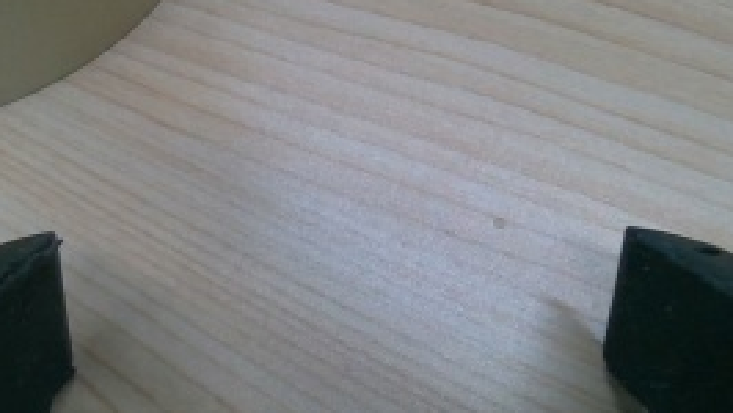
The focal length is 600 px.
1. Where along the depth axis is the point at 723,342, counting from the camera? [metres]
approximately 0.071 metres
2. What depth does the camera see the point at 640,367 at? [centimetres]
approximately 8.4 centimetres
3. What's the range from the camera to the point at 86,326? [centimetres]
approximately 9.4 centimetres
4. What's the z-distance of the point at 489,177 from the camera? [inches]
approximately 4.6 inches
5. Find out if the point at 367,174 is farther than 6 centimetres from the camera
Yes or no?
yes
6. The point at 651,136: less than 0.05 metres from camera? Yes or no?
no
